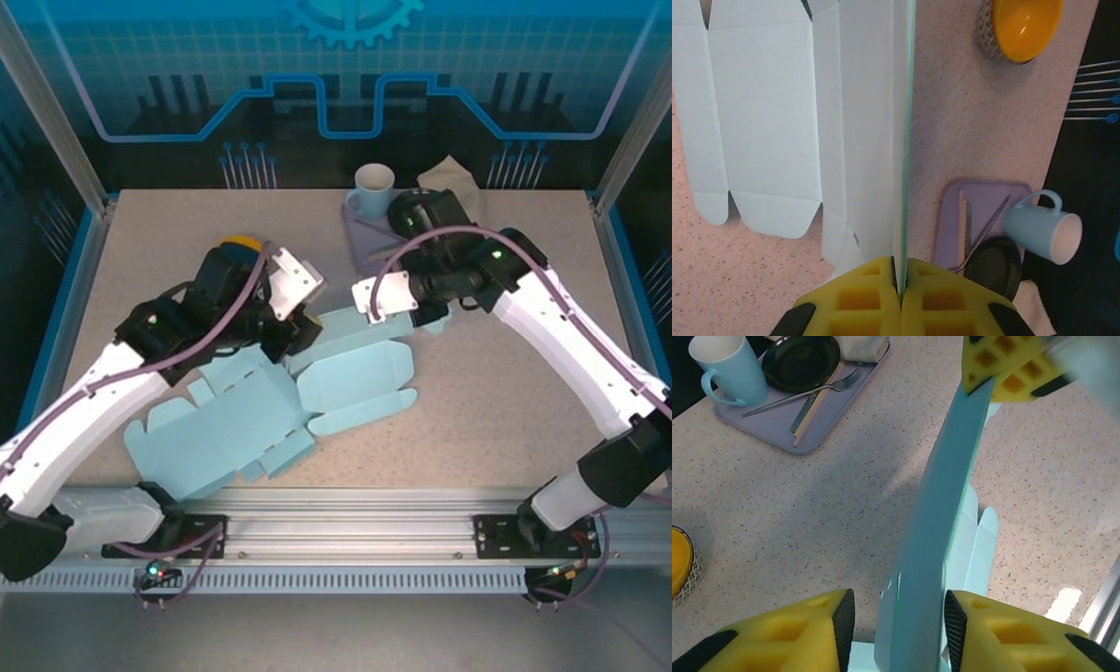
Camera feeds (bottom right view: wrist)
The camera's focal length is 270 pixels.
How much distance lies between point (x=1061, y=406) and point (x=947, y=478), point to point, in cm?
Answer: About 46.3 centimetres.
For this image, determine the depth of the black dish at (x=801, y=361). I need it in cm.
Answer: About 51.3 centimetres.
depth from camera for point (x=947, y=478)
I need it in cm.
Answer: About 12.1 centimetres.
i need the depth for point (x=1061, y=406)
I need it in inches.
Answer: About 18.4 inches.
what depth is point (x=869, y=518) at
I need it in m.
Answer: About 0.397 metres.
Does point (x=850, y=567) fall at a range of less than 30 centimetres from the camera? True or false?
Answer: False.
